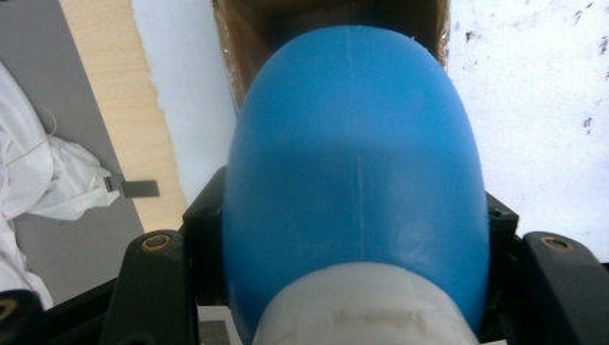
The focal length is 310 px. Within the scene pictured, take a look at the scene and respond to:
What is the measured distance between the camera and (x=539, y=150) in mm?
308

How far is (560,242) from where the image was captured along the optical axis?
0.072m

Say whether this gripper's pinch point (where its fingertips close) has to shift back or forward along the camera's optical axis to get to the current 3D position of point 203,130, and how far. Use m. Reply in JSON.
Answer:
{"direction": "forward", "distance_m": 0.211}

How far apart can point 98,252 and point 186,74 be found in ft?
3.726

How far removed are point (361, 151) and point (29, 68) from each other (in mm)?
1266

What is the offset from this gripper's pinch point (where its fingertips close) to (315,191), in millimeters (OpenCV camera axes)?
(-7, -3, -49)

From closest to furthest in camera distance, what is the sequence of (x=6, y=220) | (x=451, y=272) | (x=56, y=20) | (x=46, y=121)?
(x=451, y=272), (x=56, y=20), (x=46, y=121), (x=6, y=220)

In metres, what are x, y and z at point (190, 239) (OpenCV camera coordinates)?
(-0.029, 0.017, 0.080)

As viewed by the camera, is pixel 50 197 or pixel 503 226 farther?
pixel 50 197

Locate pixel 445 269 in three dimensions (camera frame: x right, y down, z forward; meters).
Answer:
(0.029, 0.020, 0.064)

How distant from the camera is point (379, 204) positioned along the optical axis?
63mm

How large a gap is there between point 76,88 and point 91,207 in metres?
0.406

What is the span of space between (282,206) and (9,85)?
1295mm

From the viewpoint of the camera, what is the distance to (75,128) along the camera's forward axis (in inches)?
39.38

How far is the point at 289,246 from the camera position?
0.211 ft

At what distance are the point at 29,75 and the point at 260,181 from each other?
4.117 feet

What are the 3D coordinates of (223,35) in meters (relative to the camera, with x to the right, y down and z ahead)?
(-0.036, -0.061, 0.139)

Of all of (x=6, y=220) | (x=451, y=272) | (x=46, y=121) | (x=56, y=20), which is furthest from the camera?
(x=6, y=220)

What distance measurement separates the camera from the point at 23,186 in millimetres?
1019

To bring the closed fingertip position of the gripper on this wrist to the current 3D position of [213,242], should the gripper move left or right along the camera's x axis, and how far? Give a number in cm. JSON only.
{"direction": "left", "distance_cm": 3.3}

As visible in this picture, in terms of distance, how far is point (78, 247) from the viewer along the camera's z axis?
115.0 cm

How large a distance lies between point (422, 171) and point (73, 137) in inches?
48.44

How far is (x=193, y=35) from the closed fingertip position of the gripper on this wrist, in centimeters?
25.6

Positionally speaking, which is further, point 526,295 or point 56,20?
point 56,20

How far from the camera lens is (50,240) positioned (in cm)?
114.6

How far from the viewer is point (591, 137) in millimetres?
301
